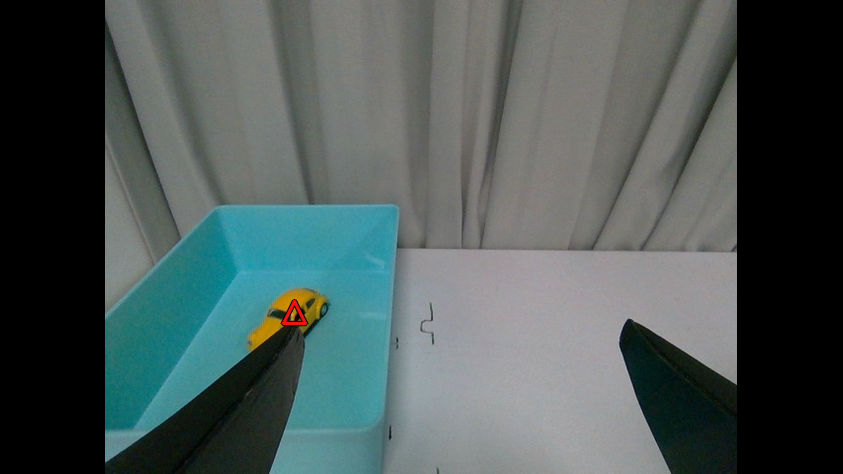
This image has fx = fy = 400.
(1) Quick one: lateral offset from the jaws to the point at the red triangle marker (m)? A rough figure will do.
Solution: left 0.14 m
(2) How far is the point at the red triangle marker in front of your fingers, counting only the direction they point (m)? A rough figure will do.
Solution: 0.24 m
